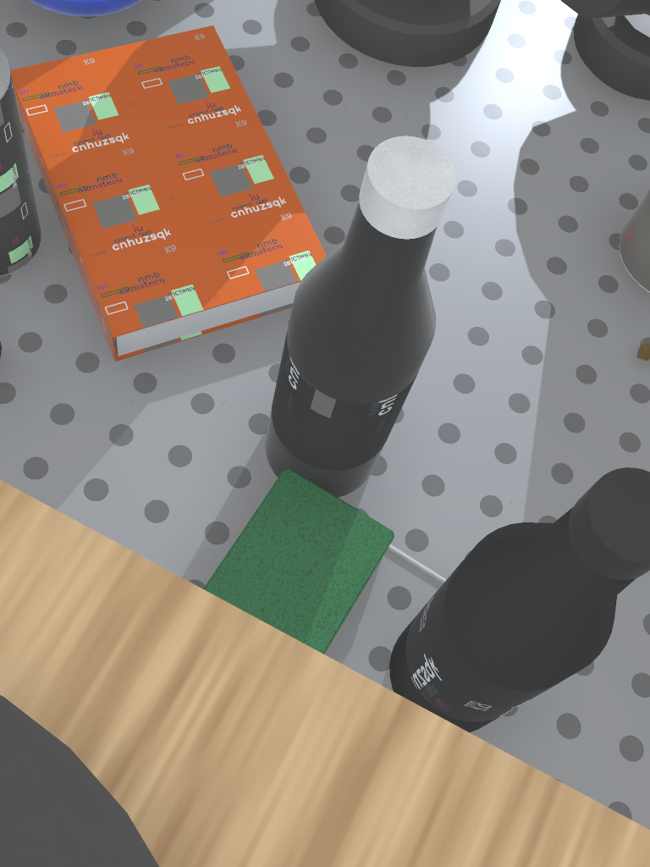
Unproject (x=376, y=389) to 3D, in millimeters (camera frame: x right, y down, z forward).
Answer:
(21, -18, 433)

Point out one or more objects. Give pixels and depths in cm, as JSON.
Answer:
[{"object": "sponge", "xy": [301, 560], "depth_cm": 50.5}]

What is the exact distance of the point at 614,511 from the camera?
31.0cm

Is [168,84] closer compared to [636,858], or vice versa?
[636,858]

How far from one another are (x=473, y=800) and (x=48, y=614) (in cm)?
9.1

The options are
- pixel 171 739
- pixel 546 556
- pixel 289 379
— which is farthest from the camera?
pixel 289 379

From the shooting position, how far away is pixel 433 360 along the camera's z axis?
0.591 m

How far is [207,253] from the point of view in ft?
1.863

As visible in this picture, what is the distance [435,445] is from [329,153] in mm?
198

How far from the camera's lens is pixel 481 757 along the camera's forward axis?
20.9cm

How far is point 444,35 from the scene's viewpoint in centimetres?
65.2

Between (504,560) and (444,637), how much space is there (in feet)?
0.191

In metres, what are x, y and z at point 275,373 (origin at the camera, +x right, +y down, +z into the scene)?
(-0.027, -0.032, 0.574)

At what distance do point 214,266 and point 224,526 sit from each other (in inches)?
5.51

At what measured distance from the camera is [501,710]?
0.446 metres

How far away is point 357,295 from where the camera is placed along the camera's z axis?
0.395 meters

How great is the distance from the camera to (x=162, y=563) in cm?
52.3

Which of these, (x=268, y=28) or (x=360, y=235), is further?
(x=268, y=28)
